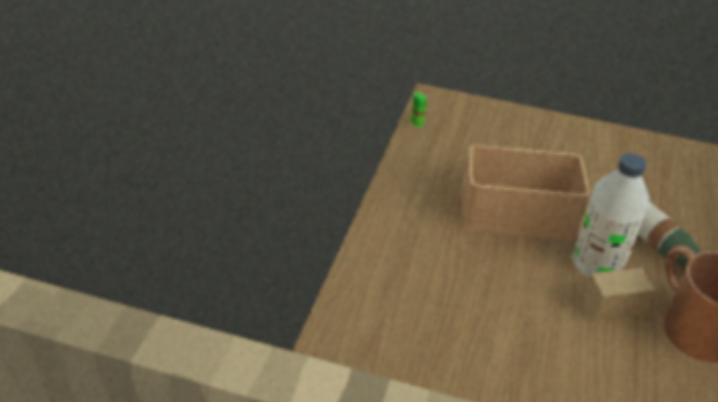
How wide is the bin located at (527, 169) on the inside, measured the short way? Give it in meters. about 0.08 metres
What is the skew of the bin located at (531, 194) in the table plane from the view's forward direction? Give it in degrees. about 87°
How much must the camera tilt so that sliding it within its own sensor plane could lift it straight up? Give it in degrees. about 42°
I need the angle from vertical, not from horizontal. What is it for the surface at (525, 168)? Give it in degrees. about 0°
